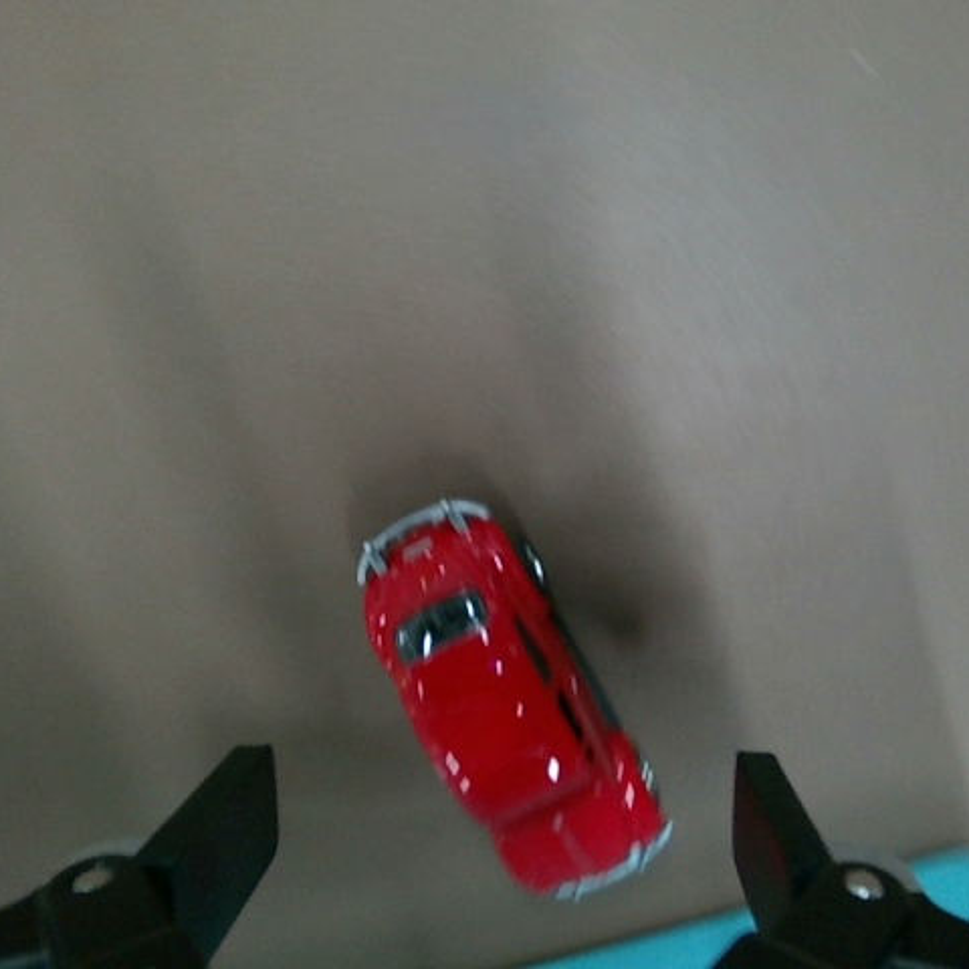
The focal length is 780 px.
Question: How much space is there between your fingertips and the toy near x=515, y=725? In mm, please. No need to be exact. Digits only.
Answer: 14

